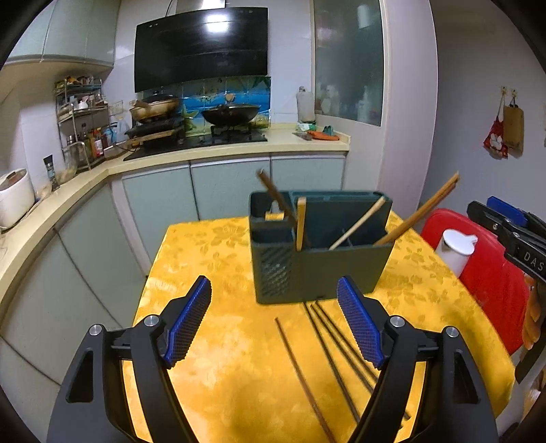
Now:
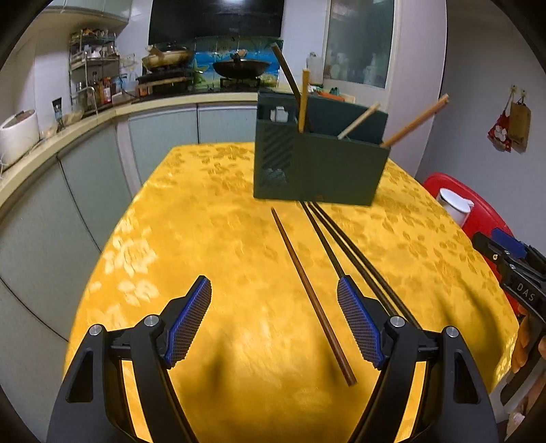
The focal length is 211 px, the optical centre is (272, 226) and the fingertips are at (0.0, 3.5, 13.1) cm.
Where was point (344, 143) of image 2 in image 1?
[343, 253]
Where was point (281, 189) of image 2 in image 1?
[283, 296]
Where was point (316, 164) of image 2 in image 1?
[317, 274]
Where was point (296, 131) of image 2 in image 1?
[293, 250]
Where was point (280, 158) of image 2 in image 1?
[279, 274]
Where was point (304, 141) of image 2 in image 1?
[303, 258]
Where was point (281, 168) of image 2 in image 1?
[281, 281]
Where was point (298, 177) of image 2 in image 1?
[299, 286]
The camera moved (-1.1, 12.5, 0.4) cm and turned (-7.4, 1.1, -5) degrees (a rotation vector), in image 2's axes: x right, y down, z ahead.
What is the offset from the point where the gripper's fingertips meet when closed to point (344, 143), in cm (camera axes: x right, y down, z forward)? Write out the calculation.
Same point in image 1: (343, 253)
Lens distortion: too large to triangulate
Estimated depth ~ 26.8 cm
Right of the camera ~ 10.1 cm
Down from the camera ~ -11.6 cm
Offset = (right, down, depth) - fingertips = (10.1, -11.6, 26.8) - (0.0, 3.5, 13.1) = (10.1, -15.1, 13.7) cm
Between the fingers? no
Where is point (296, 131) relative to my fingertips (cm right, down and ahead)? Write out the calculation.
Same point in image 1: (293, 250)
Lens distortion: too large to triangulate
Estimated depth ~ 25.9 cm
Right of the camera ~ 3.1 cm
Down from the camera ~ -12.6 cm
Offset = (right, down, depth) - fingertips = (3.1, -12.6, 25.9) - (0.0, 3.5, 13.1) = (3.1, -16.1, 12.8) cm
Between the fingers? no
